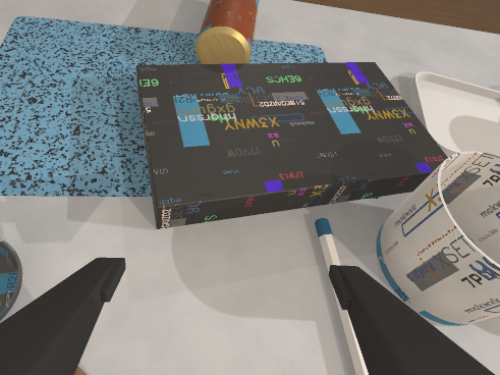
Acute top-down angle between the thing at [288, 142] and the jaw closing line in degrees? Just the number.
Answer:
16
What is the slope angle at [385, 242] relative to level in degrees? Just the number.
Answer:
87
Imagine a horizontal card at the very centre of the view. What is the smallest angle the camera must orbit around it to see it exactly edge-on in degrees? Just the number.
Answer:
54
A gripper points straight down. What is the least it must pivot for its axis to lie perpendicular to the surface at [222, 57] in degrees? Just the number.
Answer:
90
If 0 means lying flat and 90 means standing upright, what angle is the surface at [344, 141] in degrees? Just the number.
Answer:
0
